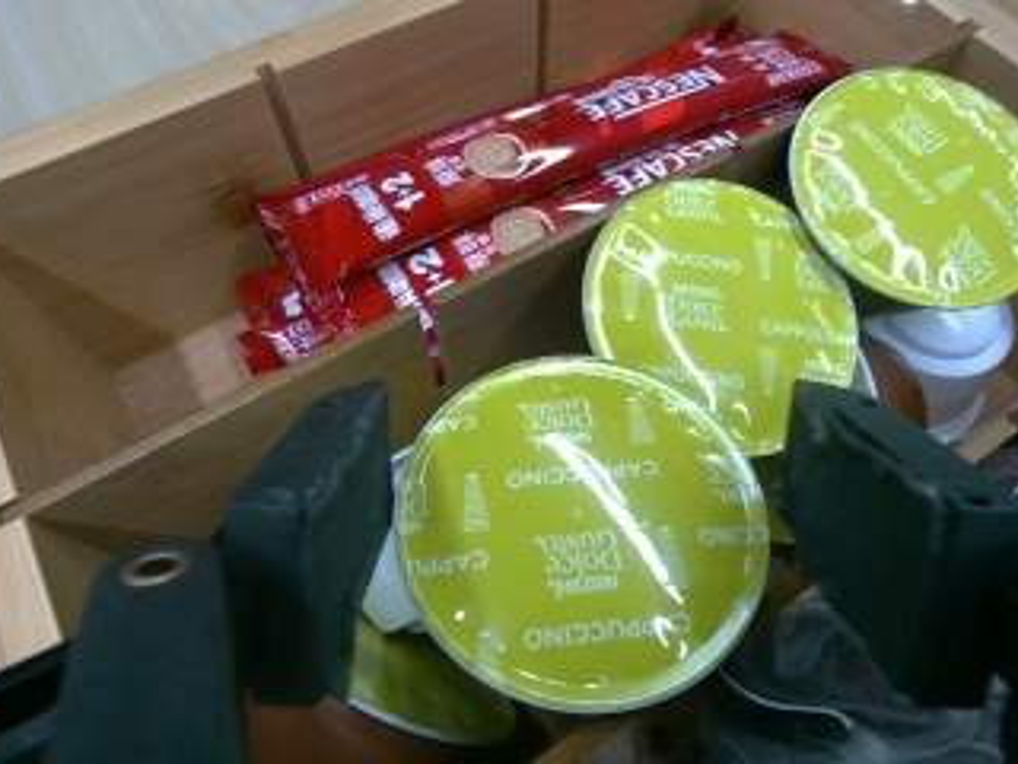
distance camera to the green Dolce Gusto capsule near (717, 300) (cm):
12.3
the lid near (580, 523) - width (cm):
4.5
lens-to-lid near (580, 523) distance (cm):
8.5
